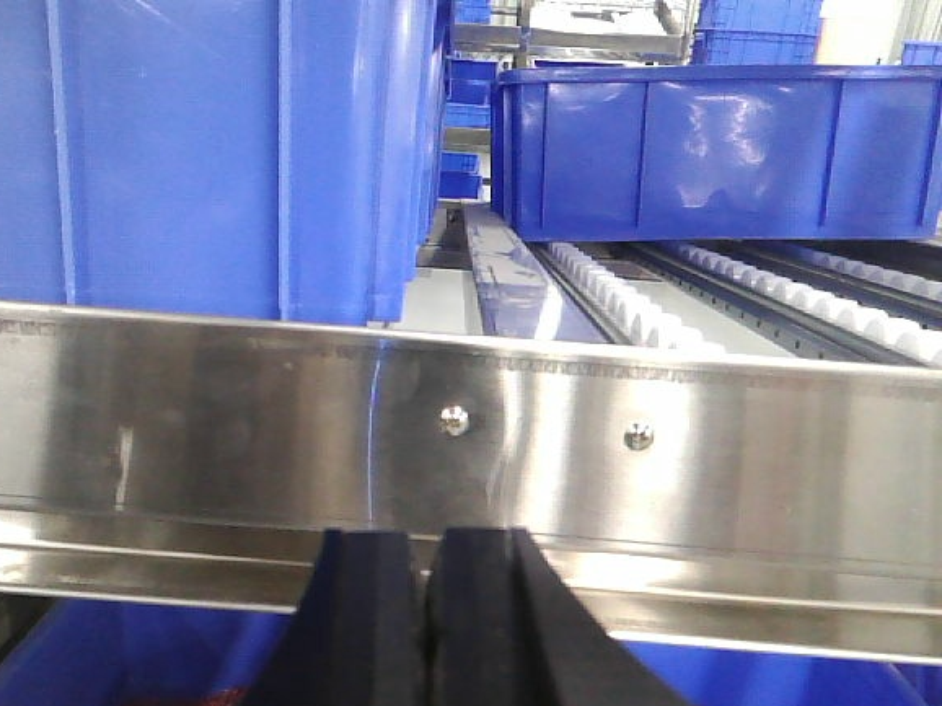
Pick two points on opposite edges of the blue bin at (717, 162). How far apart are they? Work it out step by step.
Real span: about 15.9 cm
Edges: (717, 67), (717, 237)
Apparent span = 237 - 67 = 170 px
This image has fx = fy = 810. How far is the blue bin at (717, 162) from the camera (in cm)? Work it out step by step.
Depth = focal length * real span / apparent span = 810 * 15.9 / 170 = 75.8 cm
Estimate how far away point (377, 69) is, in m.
0.231
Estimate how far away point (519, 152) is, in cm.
79.8
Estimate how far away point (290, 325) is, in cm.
24.3
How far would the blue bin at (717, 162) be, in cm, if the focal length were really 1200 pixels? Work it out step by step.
Depth = focal length * real span / apparent span = 1200 * 15.9 / 170 = 112.2 cm
